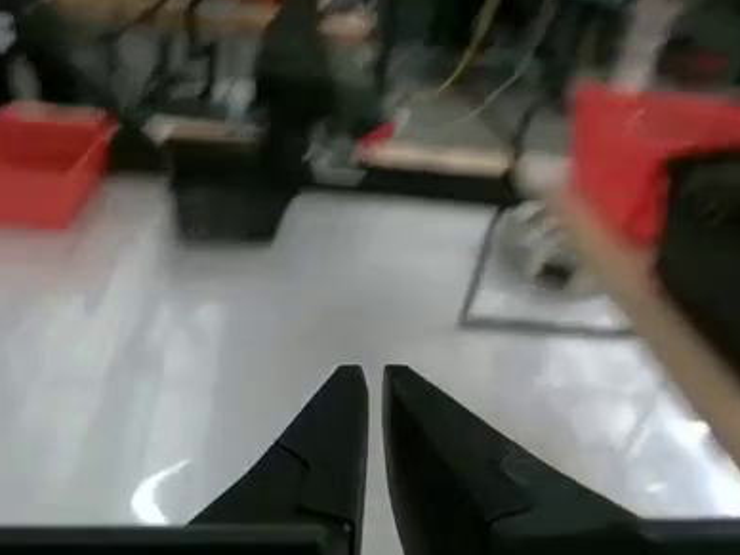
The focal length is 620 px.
| distance camera to the spot at pixel (x=42, y=216) | 0.506m |
| depth reading for the spot at pixel (x=607, y=439) | 0.419m |
| the spot at pixel (x=84, y=430) depth (from camera) | 0.348m |
